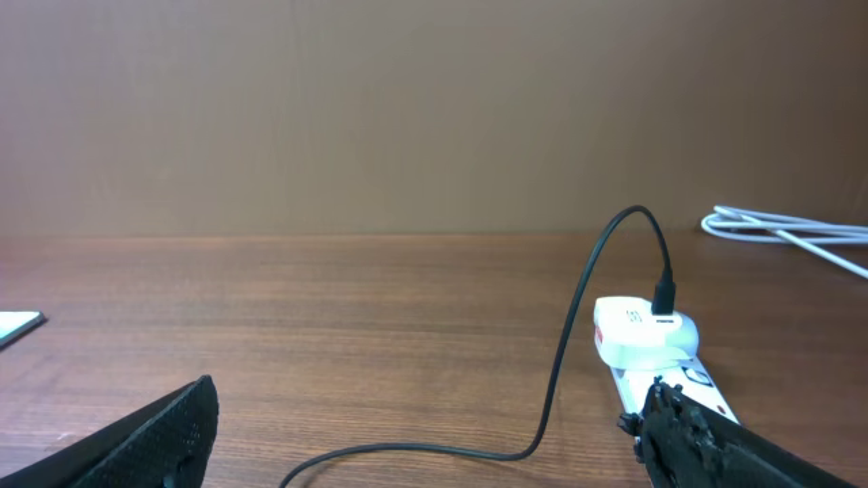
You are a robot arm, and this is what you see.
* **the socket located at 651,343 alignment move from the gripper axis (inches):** right by 6.3 and down by 5.0
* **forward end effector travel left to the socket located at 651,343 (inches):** 7.4
